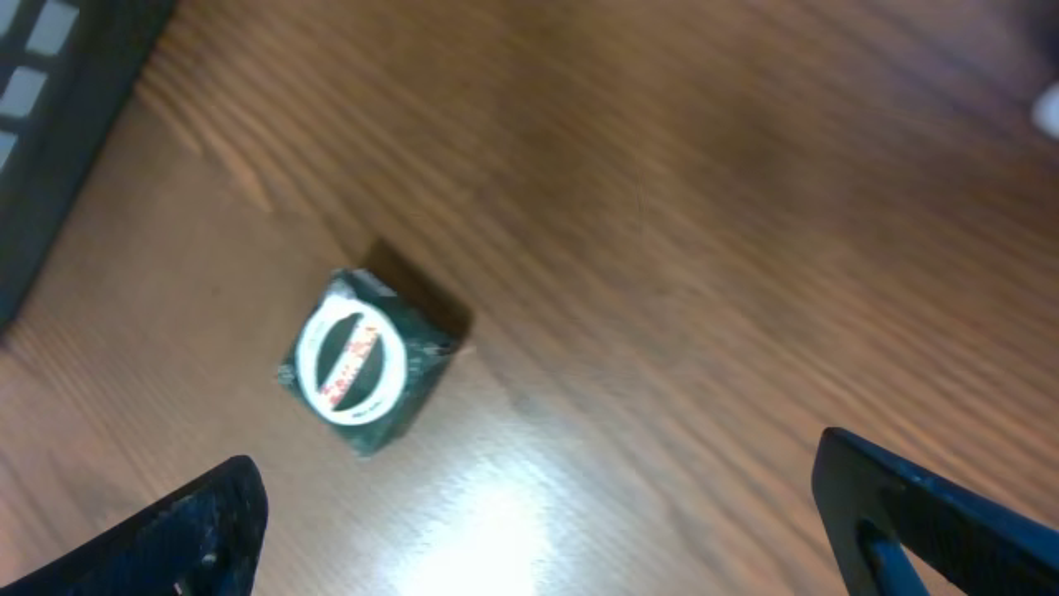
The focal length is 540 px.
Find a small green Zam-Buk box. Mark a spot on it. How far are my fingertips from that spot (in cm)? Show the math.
Where the fingertips would meet: at (523, 492), depth ~ 9.5 cm
Small green Zam-Buk box: at (369, 355), depth ~ 23.5 cm
Forward = object depth - fingertip depth = 23.5 - 9.5 = 14.0 cm
Right of the fingertips ~ -6.8 cm
Down from the fingertips ~ -0.9 cm
Total distance = sqrt(forward**2 + right**2 + down**2) = sqrt(14.0**2 + (-6.8)**2 + (-0.9)**2) = 15.6 cm
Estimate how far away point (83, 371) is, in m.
0.33
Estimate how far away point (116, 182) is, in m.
0.32
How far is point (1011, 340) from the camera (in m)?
0.19
